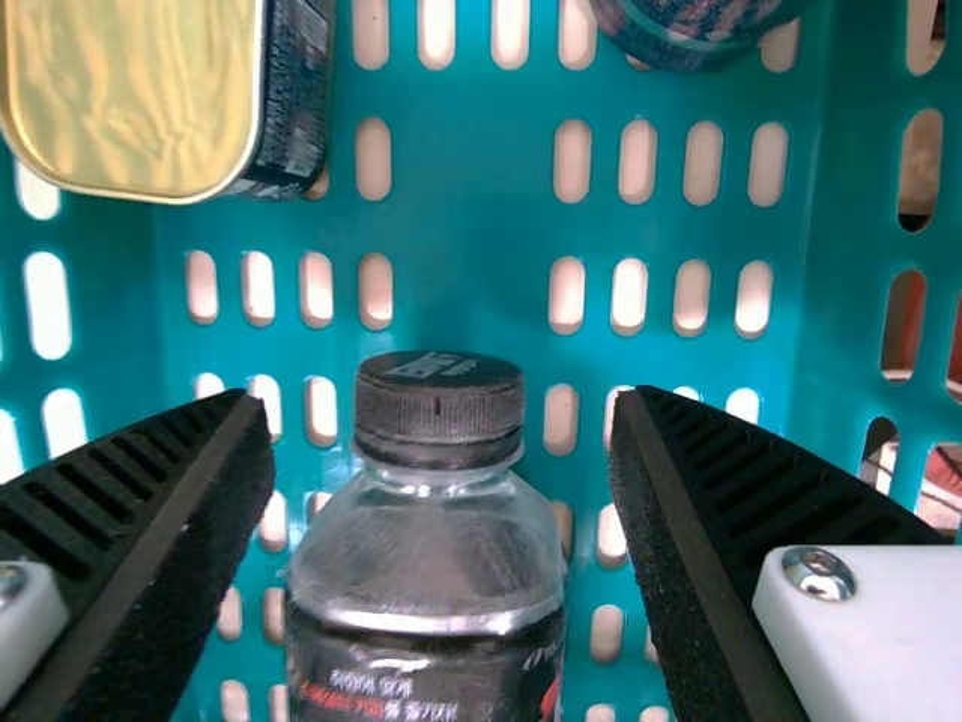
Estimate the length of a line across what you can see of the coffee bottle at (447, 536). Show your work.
True span ≈ 5.9 cm
Endpoints: (304, 536), (558, 536)
Apparent span = 558 − 304 = 254 px
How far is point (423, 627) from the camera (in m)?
0.115
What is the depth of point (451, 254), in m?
0.169
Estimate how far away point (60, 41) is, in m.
0.117
